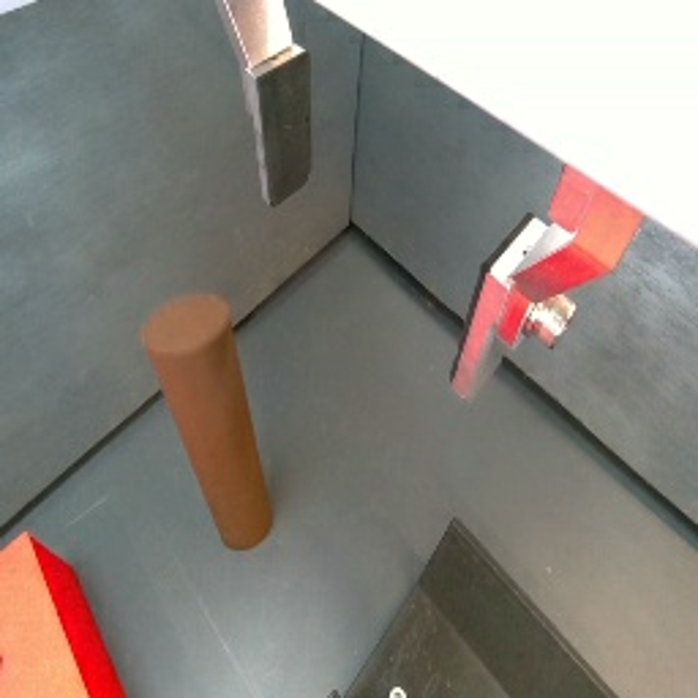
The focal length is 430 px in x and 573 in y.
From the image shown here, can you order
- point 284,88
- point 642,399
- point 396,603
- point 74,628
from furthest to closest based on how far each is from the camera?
point 642,399, point 396,603, point 74,628, point 284,88

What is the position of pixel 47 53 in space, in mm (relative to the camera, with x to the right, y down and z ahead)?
(-194, -149, 280)

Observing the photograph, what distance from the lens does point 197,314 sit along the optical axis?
18.1cm

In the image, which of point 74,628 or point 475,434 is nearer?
point 74,628

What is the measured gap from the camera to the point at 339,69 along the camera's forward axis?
39.5cm

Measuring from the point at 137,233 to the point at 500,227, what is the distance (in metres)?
0.278

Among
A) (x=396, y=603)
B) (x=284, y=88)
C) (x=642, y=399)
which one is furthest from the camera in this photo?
(x=642, y=399)

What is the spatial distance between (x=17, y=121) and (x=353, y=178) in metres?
0.261

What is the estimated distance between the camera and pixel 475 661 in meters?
0.241

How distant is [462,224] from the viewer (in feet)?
1.165

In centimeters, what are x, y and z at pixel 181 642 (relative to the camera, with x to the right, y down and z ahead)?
(-9.5, 13.0, 25.3)

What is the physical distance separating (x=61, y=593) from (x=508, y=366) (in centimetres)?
32.1

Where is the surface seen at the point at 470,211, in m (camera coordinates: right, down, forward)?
(0.107, -0.087, 0.351)

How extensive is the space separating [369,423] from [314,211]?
0.160 meters

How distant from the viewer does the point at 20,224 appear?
27.5 cm

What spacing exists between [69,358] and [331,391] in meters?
0.186

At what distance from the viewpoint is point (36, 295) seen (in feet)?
0.922

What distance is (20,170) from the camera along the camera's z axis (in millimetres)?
274

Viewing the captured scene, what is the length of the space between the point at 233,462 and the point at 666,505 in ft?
0.945

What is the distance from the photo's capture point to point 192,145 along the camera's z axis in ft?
1.080

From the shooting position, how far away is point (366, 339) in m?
0.356

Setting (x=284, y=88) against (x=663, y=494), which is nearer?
(x=284, y=88)

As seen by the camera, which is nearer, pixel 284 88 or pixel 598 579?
pixel 284 88
